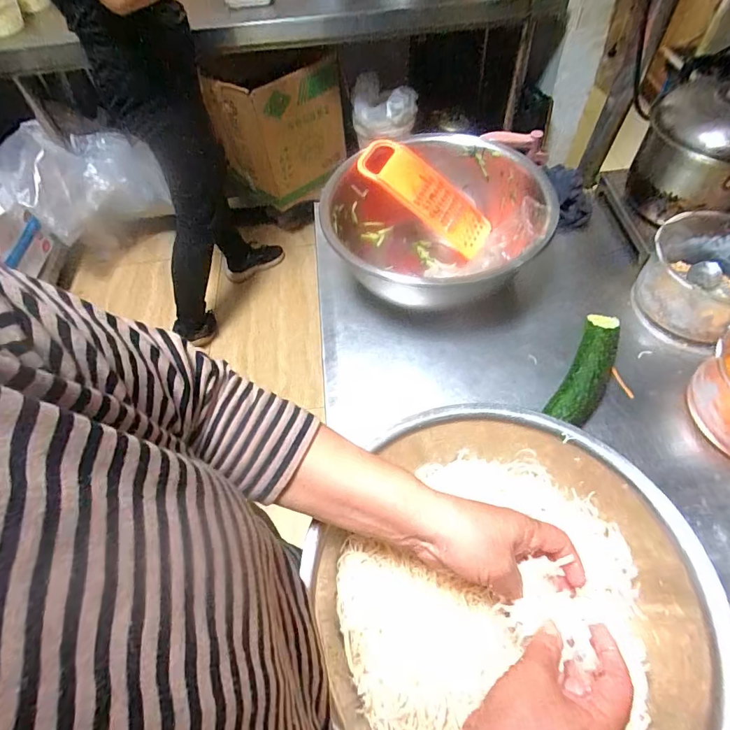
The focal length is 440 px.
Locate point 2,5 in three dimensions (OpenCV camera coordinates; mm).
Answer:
(-1105, -1096, 1350)

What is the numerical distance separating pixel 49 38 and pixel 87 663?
1910mm

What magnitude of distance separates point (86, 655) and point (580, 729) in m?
0.27

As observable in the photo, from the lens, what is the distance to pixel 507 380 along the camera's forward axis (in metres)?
0.61

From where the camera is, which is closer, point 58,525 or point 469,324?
point 58,525

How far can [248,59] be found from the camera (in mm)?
1553

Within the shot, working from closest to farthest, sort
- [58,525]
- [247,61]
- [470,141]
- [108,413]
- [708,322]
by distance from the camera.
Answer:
[58,525], [108,413], [708,322], [470,141], [247,61]

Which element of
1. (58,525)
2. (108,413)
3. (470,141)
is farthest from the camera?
(470,141)

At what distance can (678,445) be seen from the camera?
0.54 meters

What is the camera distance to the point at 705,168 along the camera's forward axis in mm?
621

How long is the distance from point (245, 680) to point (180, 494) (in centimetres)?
9.5

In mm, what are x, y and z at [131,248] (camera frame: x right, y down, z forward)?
(-1012, -505, 1922)

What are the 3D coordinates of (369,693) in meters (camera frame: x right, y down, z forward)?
(0.004, 0.280, 0.378)

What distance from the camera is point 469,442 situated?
48.4cm

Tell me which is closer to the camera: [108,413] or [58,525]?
[58,525]

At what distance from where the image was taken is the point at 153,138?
173.2cm

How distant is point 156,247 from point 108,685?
206.5cm

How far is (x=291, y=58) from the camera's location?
1.52 meters

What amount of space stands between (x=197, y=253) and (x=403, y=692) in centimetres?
196.2

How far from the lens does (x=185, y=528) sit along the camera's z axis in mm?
221

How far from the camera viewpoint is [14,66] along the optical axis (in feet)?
4.62

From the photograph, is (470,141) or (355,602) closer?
(355,602)

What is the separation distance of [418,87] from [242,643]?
1.86 metres
